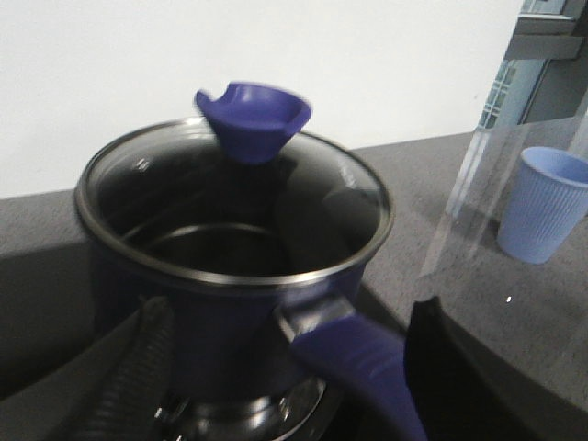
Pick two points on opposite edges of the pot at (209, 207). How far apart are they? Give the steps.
True size ≈ 14.4 cm
Edges: (94, 293), (372, 255)
Apparent size = √((372 - 94)² + (293 - 255)²) = 281 px
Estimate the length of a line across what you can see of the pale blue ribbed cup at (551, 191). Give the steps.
True size ≈ 12.1 cm
Edges: (531, 262), (563, 151)
Apparent size = √((563 - 531)² + (262 - 151)²) = 116 px
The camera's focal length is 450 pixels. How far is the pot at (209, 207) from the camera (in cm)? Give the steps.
Distance = focal length · true size / apparent size = 450 · 14.4 / 281 = 23.1 cm
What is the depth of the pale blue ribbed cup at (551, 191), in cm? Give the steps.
Distance = focal length · true size / apparent size = 450 · 12.1 / 116 = 46.9 cm
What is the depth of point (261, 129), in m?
0.207
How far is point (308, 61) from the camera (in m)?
0.554
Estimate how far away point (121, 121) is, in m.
0.474
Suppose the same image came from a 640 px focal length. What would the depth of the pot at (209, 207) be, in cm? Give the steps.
Distance = focal length · true size / apparent size = 640 · 14.4 / 281 = 32.8 cm
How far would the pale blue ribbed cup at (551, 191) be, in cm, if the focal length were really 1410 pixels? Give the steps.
Distance = focal length · true size / apparent size = 1410 · 12.1 / 116 = 147.1 cm
